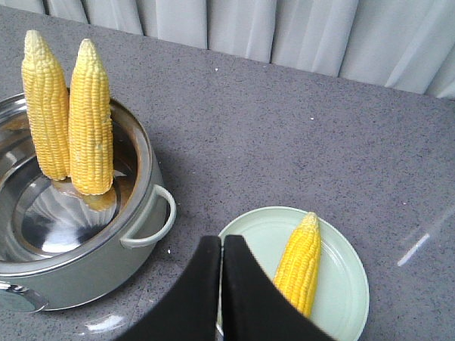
Determine how far the end effector tips are from the pot at x=29, y=246. (Unit: m)
=> About 0.405 meters
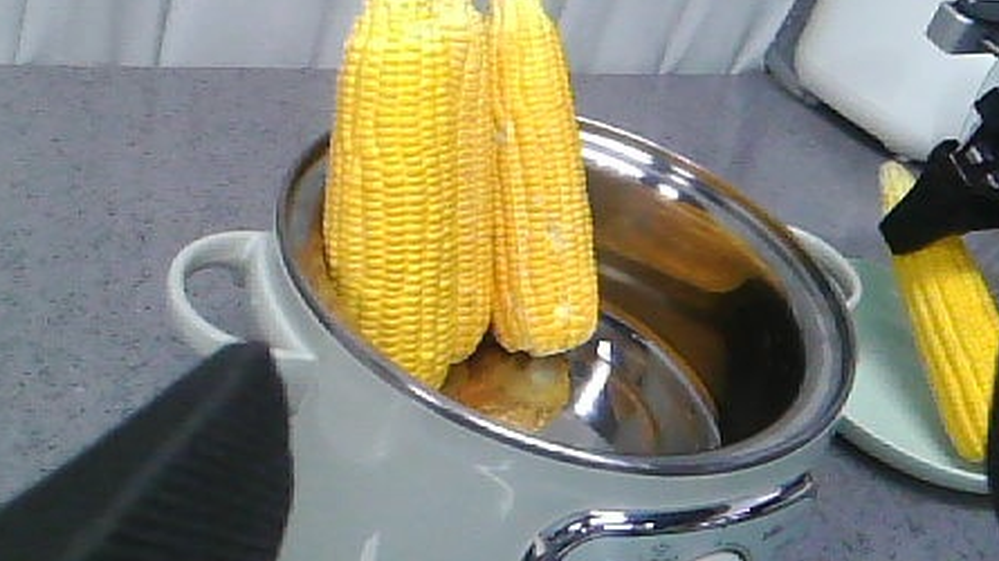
Determine how far the end effector tips are from the pot at x=573, y=559. (Unit: m)
=> About 0.250 meters
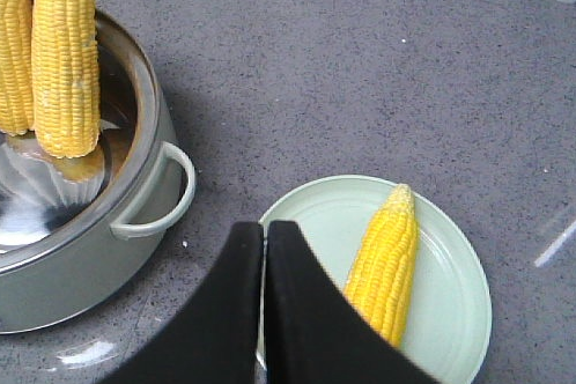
Determine how far the end effector tips are from the pot at x=16, y=237. (Unit: m)
=> About 0.394 meters
